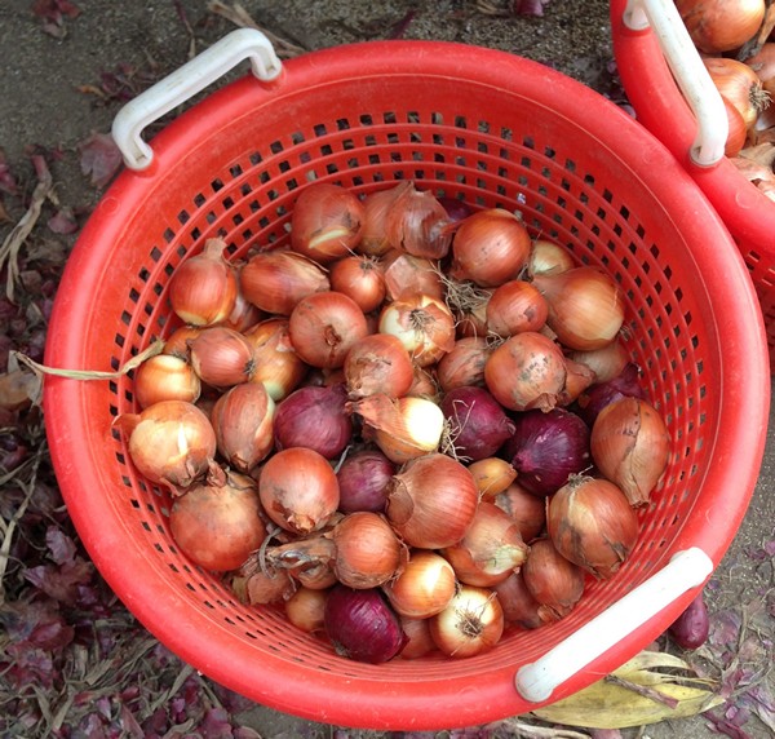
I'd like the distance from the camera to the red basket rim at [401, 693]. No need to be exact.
804 mm
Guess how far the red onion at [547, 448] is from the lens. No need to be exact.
916 mm
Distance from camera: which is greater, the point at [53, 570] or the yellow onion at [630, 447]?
the point at [53, 570]
